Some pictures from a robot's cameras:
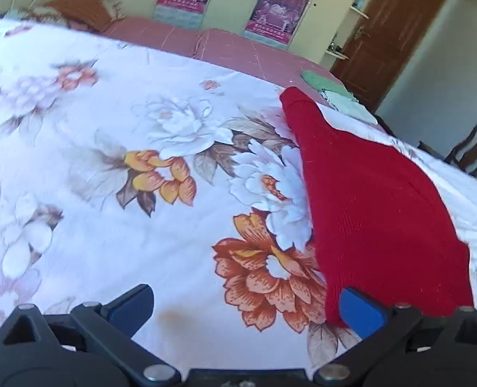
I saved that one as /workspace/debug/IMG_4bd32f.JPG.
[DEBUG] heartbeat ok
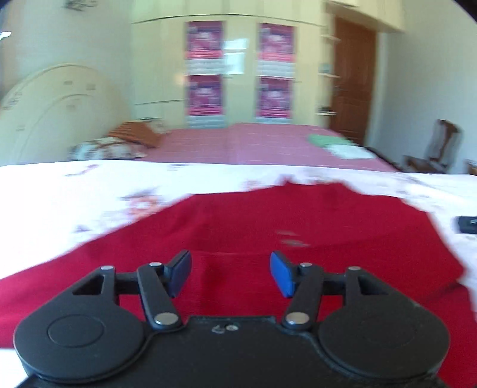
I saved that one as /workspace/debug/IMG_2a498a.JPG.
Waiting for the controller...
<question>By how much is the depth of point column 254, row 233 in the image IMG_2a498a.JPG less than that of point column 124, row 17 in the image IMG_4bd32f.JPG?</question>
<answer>1.25 meters.</answer>
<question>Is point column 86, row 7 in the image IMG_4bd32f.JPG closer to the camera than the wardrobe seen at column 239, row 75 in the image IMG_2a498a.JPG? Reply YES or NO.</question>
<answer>YES.</answer>
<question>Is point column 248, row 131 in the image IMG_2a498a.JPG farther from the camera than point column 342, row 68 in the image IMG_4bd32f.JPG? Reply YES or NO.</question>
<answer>NO.</answer>
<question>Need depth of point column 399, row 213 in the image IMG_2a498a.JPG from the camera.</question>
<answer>0.30 meters.</answer>
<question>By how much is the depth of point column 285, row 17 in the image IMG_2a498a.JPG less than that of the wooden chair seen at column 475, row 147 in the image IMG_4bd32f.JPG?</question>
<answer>0.31 meters.</answer>
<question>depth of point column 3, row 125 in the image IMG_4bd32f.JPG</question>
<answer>0.19 meters.</answer>
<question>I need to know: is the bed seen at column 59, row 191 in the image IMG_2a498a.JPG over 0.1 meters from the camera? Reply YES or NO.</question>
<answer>YES.</answer>
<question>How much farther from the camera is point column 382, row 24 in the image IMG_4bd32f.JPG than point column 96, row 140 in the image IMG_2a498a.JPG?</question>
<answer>1.38 meters.</answer>
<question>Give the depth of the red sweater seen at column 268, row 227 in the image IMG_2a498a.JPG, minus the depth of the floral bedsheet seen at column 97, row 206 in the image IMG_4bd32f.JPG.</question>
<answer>0.10 meters.</answer>
